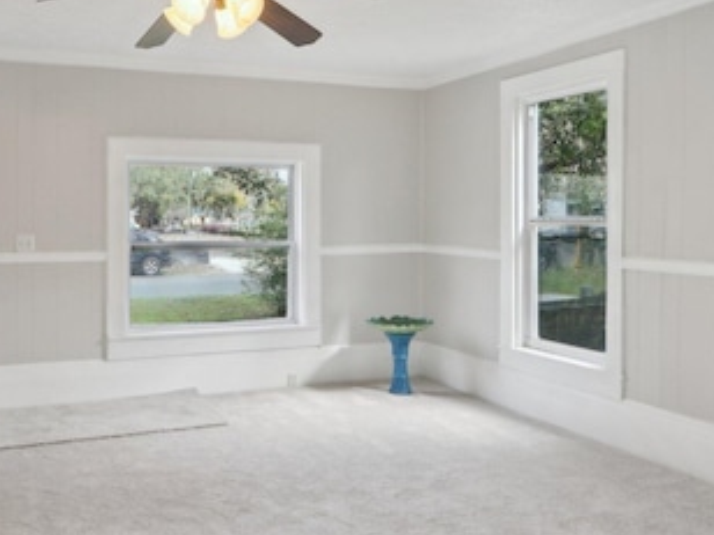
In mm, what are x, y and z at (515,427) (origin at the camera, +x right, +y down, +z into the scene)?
(926, 935, 4866)

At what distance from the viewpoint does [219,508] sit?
3.45 metres

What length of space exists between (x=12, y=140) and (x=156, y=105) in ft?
3.23

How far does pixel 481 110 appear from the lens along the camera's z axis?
5490 mm

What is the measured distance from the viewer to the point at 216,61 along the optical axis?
525 centimetres

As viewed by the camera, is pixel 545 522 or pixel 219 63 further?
pixel 219 63

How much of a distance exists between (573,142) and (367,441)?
7.14ft

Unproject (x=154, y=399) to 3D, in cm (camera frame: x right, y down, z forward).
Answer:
(-137, 88, 520)

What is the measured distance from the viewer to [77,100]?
4.97 metres

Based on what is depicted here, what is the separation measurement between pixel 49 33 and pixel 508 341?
11.5 feet

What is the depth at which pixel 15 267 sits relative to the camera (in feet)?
16.0

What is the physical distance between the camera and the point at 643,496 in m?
3.77

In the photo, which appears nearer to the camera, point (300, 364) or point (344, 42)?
point (344, 42)

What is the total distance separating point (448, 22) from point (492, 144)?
1294mm

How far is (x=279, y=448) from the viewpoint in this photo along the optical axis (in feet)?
14.2

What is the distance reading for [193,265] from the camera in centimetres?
555

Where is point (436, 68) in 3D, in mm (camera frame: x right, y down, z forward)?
(574, -1461, 5657)

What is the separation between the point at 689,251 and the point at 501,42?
67.1 inches

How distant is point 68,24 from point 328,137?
2228 millimetres

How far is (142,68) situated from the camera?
515 centimetres

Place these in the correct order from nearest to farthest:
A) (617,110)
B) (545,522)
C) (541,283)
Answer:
(545,522)
(617,110)
(541,283)

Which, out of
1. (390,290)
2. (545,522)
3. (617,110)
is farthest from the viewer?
(390,290)
